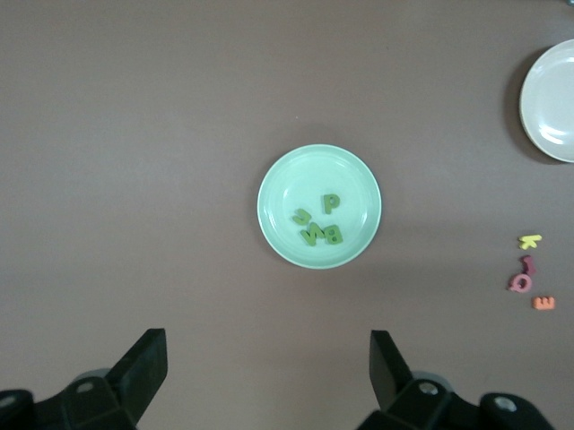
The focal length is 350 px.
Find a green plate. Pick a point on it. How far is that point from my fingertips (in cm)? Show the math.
Where the fingertips would meet: pixel (268, 350), depth ≈ 16.4 cm
Green plate: pixel (314, 172), depth ≈ 57.5 cm
Ahead = object depth − fingertip depth = 57.5 − 16.4 = 41.1 cm
Right of the fingertips ≈ 5.1 cm
Down from the fingertips ≈ -13.9 cm
Straight-line distance = √(ahead² + right² + down²) = √(41.1² + 5.1² + (-13.9)²) = 43.7 cm
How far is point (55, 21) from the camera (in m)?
0.545
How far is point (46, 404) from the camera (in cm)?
10.4
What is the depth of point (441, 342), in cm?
61.3
